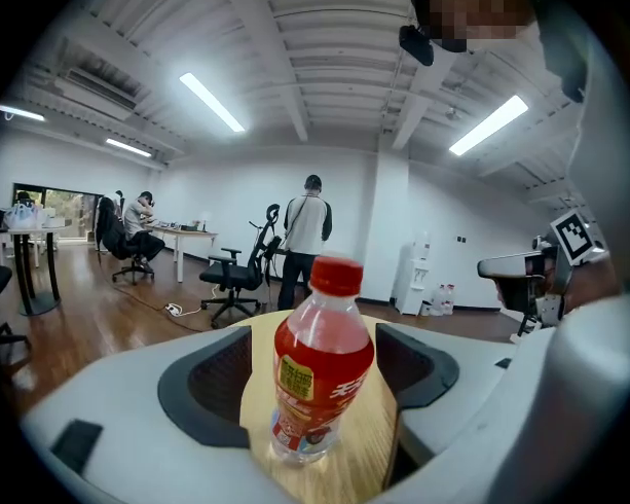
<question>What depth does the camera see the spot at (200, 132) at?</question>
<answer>8.3 feet</answer>
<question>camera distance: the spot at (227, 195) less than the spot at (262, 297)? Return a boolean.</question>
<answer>false</answer>
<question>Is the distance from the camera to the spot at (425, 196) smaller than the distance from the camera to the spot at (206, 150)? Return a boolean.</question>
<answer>true</answer>
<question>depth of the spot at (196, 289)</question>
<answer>6.0 feet</answer>
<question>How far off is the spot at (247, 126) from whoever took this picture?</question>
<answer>8.0 feet</answer>
